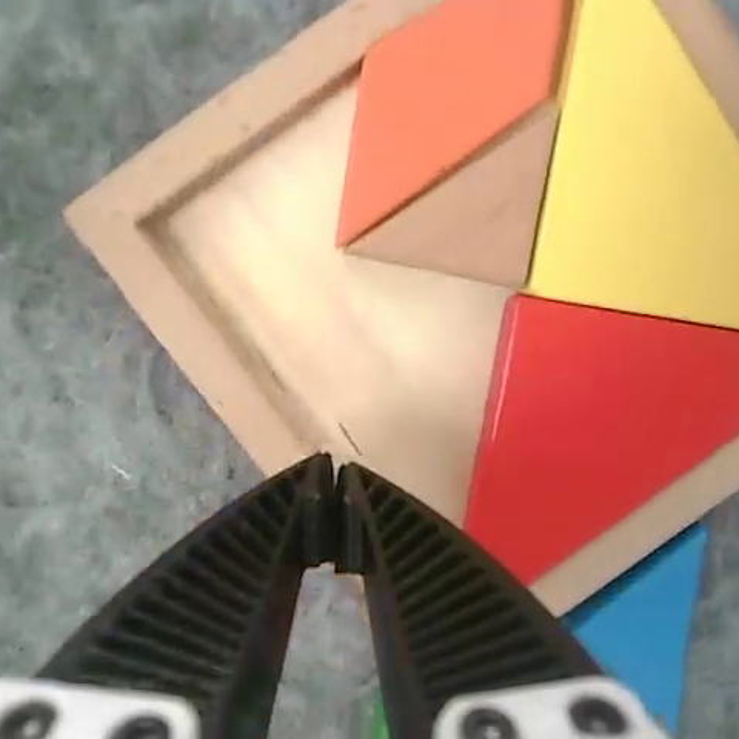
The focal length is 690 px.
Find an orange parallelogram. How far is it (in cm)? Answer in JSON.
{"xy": [448, 93], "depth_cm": 13.2}
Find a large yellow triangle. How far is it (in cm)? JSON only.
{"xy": [664, 185], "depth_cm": 13.6}
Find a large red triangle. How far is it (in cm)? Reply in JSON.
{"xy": [618, 407], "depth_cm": 14.0}
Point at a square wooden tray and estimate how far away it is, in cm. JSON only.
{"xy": [210, 300], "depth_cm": 13.9}
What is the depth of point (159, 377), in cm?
14.4
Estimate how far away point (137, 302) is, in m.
0.14
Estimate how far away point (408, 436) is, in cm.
14.6
